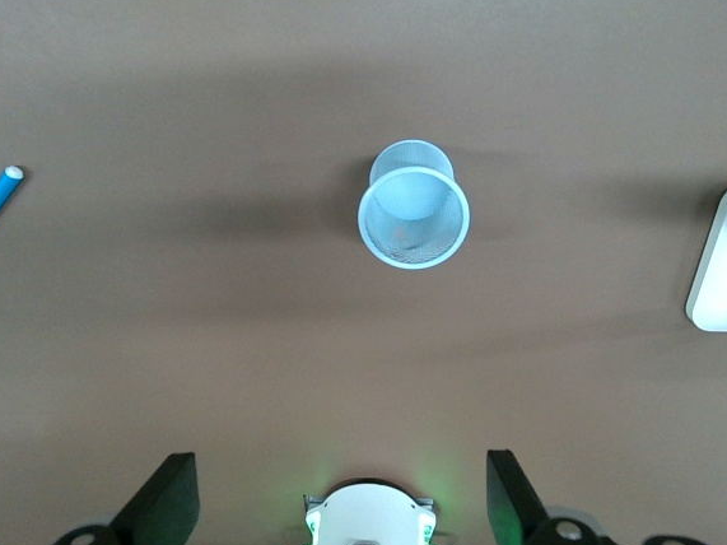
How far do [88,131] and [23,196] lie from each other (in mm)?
111

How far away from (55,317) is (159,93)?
0.31 metres

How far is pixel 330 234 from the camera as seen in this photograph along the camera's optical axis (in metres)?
0.52

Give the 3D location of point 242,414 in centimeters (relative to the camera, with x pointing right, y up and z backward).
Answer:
(-15.8, -18.6, -64.3)

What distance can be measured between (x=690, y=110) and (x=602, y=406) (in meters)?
0.35

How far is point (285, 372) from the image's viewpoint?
0.61 m

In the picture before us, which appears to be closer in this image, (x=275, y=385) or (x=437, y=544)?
(x=275, y=385)

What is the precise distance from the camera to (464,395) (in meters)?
0.61

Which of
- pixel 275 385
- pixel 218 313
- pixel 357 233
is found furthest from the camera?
pixel 275 385

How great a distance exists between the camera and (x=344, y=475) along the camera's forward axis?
68.6 centimetres

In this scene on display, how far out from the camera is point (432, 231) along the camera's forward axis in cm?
45.7

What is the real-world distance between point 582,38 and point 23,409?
2.583 ft

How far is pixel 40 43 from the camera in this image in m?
0.45

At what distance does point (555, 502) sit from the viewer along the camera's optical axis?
27.02 inches

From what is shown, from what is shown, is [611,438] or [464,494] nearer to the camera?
[611,438]

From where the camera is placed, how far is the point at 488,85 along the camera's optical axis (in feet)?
1.44

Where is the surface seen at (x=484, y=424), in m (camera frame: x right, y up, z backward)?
(0.156, -0.196, -0.626)

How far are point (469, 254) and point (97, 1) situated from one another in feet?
1.35

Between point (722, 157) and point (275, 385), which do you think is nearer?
point (722, 157)

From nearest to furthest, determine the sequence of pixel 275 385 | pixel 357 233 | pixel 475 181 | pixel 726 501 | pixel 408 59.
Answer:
pixel 408 59 → pixel 475 181 → pixel 357 233 → pixel 275 385 → pixel 726 501

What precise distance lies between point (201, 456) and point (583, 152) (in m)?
0.61

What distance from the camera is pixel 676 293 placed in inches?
20.56

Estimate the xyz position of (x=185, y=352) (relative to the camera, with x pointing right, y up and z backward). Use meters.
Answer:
(-0.216, -0.097, -0.601)
